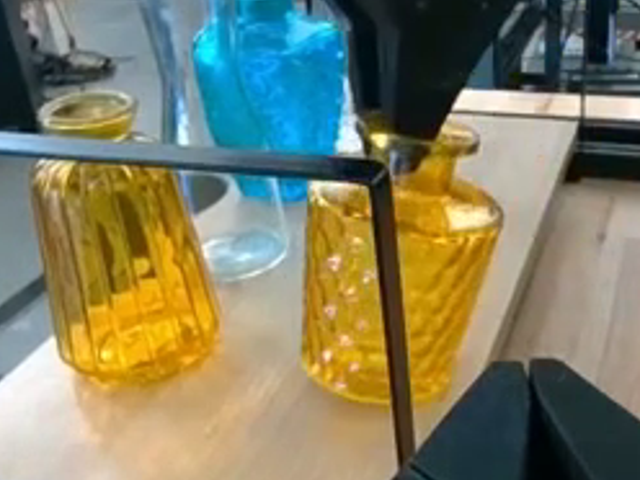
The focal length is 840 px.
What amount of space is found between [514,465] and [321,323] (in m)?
0.251

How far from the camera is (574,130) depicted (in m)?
0.567

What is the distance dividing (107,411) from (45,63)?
386.6 centimetres

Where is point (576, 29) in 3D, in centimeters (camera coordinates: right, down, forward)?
(87.2, -71.7, 275.3)

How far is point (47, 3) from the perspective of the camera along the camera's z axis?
4.874 meters

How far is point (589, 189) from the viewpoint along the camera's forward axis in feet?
1.890

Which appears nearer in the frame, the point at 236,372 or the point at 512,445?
the point at 512,445

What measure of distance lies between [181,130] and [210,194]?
0.121 meters

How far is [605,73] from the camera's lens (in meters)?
2.629

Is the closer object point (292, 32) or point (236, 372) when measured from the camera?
point (236, 372)

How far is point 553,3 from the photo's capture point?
2464mm

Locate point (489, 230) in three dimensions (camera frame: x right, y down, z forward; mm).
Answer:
(63, -3, 306)

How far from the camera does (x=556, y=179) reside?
503mm

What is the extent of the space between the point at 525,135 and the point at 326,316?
0.302 meters

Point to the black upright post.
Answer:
(393, 310)

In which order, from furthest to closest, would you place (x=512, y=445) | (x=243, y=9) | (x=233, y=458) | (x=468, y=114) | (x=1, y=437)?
(x=468, y=114)
(x=243, y=9)
(x=1, y=437)
(x=233, y=458)
(x=512, y=445)

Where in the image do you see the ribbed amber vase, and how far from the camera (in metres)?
(122,233), 0.342 metres

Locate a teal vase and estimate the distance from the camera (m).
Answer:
[264, 63], 0.465 m

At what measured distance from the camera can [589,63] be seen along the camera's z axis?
2.731m

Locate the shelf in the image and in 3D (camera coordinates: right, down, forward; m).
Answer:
(249, 478), at (-0.024, 0.086, 0.306)

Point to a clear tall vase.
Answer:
(200,104)

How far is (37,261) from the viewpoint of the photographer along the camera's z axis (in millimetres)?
2524
